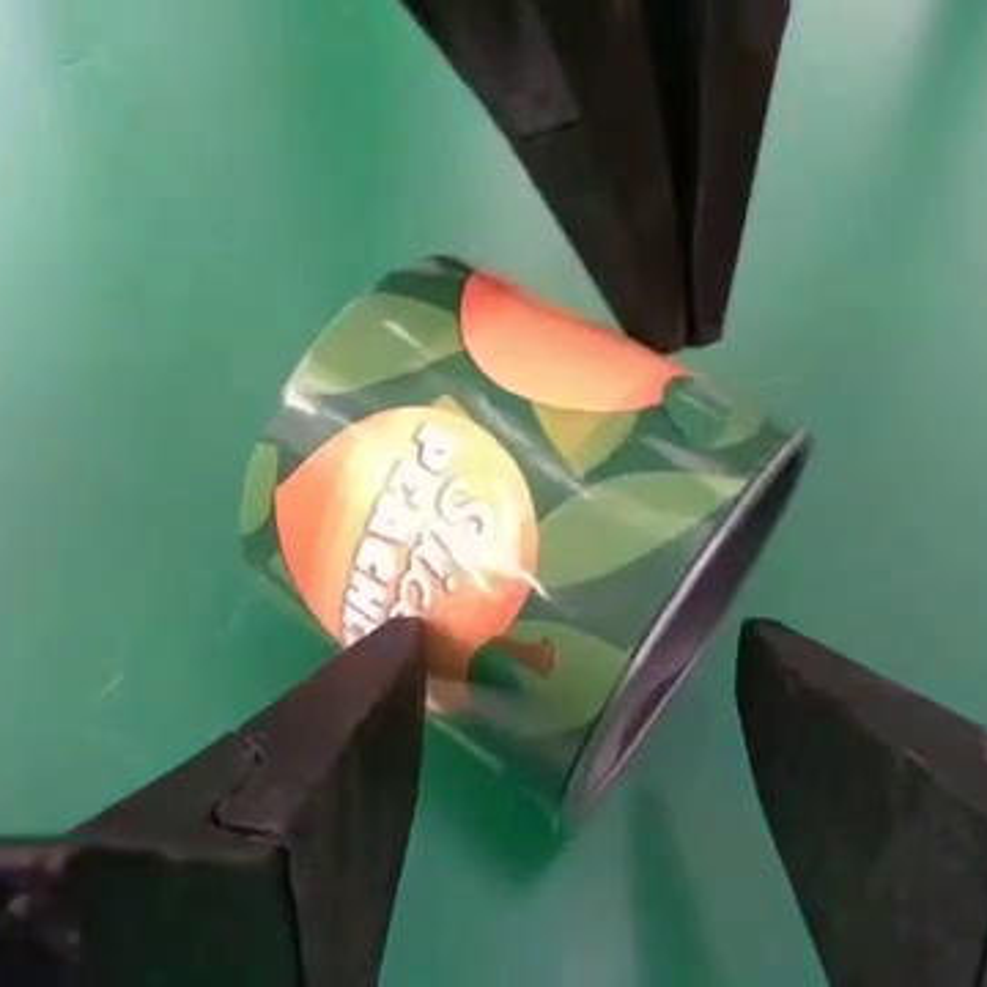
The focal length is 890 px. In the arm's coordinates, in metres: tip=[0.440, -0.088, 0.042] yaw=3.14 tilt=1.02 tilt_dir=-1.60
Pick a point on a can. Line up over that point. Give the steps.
Can: pixel (516, 489)
Spot straight below the gripper: (585, 656)
Gap right in the picture ~ -0.010 m
Gap up in the picture ~ 0.015 m
Picture right, in the arm's axes = (cos(yaw), sin(yaw)) = (cos(3.14), sin(3.14)) = (-1.000, 0.002)
Picture up, in the arm's axes = (-sin(yaw), cos(yaw)) = (-0.002, -1.000)
Move = gap right * picture right + gap up * picture up = -0.010 * (-1.000, 0.002) + 0.015 * (-0.002, -1.000) = (0.010, -0.015) m
Goal = tip + move = (0.440, -0.088) + (0.010, -0.015) = (0.450, -0.103) m
Length of the move = sqrt(0.010**2 + (-0.015)**2) = 0.018 m
Lined up before moving (within 0.02 m)? 0.018 < 0.02, so yes
